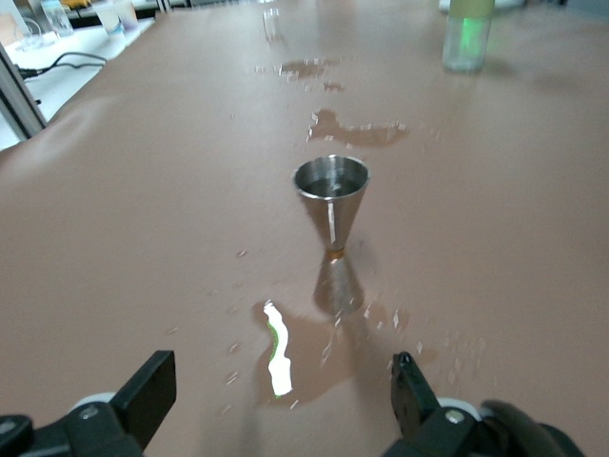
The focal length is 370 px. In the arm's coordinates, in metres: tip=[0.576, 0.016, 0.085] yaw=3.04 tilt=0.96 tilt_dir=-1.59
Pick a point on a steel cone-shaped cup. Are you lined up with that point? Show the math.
Steel cone-shaped cup: pixel (330, 183)
Spot straight below the gripper: (310, 448)
Gap right in the picture ≈ 0.030 m
Gap up in the picture ≈ 0.130 m
Picture right, in the arm's axes = (cos(yaw), sin(yaw)) = (cos(3.04), sin(3.04)) = (-0.995, 0.101)
Picture up, in the arm's axes = (-sin(yaw), cos(yaw)) = (-0.101, -0.995)
Move = gap right · picture right + gap up · picture up = 0.030 · (-0.995, 0.101) + 0.130 · (-0.101, -0.995) = (-0.043, -0.126) m
New position = tip + move = (0.576, 0.016) + (-0.043, -0.126) = (0.533, -0.110) m
Distance to move = √((-0.043)² + (-0.126)²) = 0.133 m
Lined up (within 0.02 m)? 0.133 ≥ 0.02, so no
